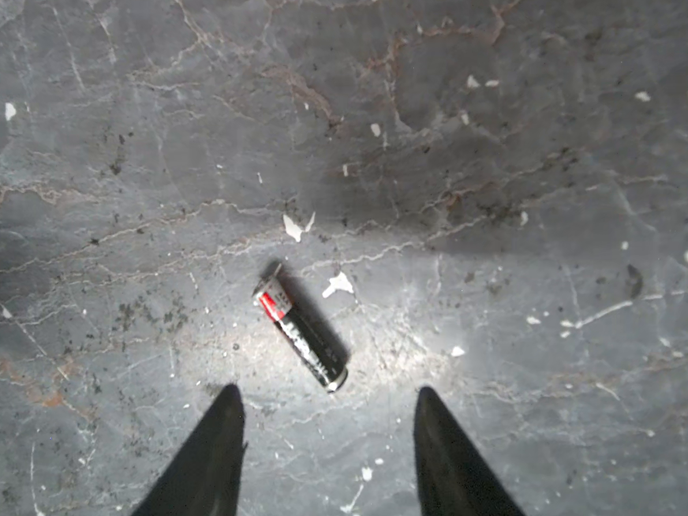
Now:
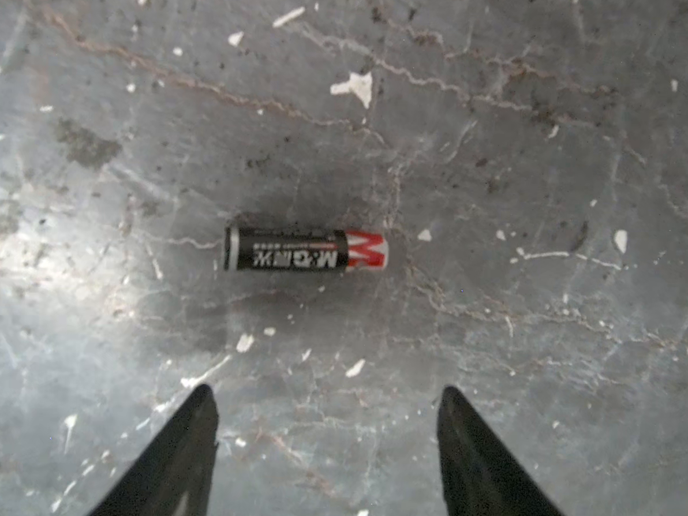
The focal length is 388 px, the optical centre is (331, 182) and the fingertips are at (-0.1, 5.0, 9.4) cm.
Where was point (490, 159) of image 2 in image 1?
[476, 271]
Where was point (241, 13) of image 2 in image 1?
[252, 288]
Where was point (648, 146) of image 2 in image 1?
[657, 163]
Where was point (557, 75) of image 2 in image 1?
[492, 179]
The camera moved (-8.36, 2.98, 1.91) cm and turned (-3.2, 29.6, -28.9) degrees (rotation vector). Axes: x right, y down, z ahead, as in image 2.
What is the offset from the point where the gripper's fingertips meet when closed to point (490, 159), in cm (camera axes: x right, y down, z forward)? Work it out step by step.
Match in image 1: (476, 271)
Lens distortion: small
Without the rotation = (476, 271) rotated by (3.2, -29.6, 28.9) degrees = (223, 254)
Parallax in x = 223 − 490 = -267 px
Pixels from centre = 223 − 331 = -108 px
Depth = (focal length × move right − pixels from centre × move ahead) / parallax = (388 × (-8.36) − (-108) × 1.91) / (-267) = (-3243.68 − (-206.28)) / (-267) = -3037.4 / (-267) = 11.4 cm
Right of the camera = (x − centre x) × depth / focal length = (490 − 331) × 11.4 / 388 = 4.7 cm
Down from the camera = (y − centre y) × depth / focal length = (159 − 182) × 11.4 / 388 = -0.7 cm
From the fingertips = (right, down, depth) − fingertips = (4.7, -0.7, 11.4) − (-0.1, 5.0, 9.4) = (4.8, -5.7, 2.0) cm
Would closing now pinch that exact spot? no
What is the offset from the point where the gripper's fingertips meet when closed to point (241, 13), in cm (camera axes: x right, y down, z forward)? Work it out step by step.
Match in image 1: (252, 288)
Lens distortion: small
Without the rotation = (252, 288) rotated by (3.2, -29.6, 28.9) degrees = (-52, 168)
Parallax in x = -52 − 241 = -293 px
Pixels from centre = -52 − 331 = -383 px
Depth = (focal length × move right − pixels from centre × move ahead) / parallax = (388 × (-8.36) − (-383) × 1.91) / (-293) = (-3243.68 − (-731.53)) / (-293) = -2512.15 / (-293) = 8.6 cm
Right of the camera ≈ -2.0 cm
Down from the camera ≈ -3.5 cm
From the fingertips = (right, down, depth) − fingertips = (-2.0, -3.5, 8.6) − (-0.1, 5.0, 9.4) = (-1.9, -8.5, -0.8) cm
Would closing now pinch that exact spot? no
